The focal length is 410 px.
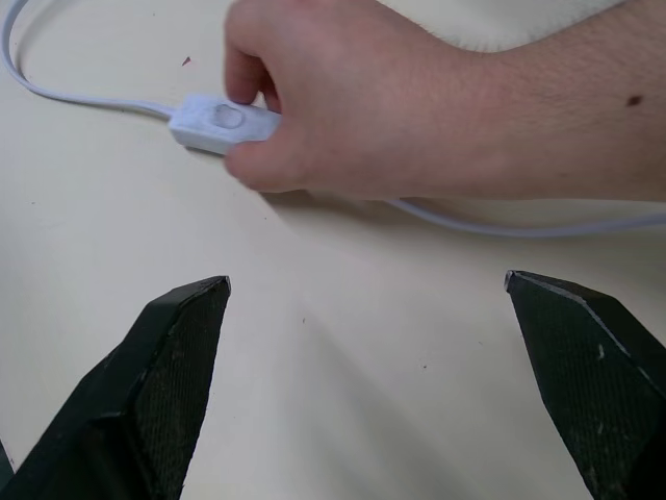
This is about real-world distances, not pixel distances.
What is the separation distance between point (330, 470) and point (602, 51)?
6.16 inches

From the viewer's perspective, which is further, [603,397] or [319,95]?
[319,95]

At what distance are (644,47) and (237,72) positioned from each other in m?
0.139

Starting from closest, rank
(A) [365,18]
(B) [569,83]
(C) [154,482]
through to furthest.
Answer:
(C) [154,482] → (B) [569,83] → (A) [365,18]

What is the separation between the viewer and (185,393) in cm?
7.4

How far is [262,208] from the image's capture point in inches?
7.69

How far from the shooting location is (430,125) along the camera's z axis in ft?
0.375

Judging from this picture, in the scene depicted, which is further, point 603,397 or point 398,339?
point 398,339

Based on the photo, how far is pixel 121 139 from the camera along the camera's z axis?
214 mm

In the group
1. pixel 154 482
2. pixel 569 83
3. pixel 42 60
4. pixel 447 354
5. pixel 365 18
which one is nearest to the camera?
pixel 154 482

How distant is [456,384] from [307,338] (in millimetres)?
62

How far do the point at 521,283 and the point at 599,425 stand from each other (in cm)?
3.5

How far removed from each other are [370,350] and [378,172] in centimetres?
7.8

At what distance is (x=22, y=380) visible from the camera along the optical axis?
0.568 ft

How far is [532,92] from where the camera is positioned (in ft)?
0.339

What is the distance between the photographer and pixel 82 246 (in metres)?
0.194

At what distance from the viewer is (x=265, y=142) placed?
15.8 cm

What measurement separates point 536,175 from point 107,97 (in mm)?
221

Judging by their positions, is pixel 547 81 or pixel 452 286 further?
pixel 452 286

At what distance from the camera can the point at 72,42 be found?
9.48 inches

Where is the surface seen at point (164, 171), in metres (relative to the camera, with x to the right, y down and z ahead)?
(-0.082, -0.039, 0.206)

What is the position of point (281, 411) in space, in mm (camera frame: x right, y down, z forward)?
(-18, 64, 163)

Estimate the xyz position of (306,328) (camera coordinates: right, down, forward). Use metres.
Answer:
(-0.009, 0.033, 0.174)
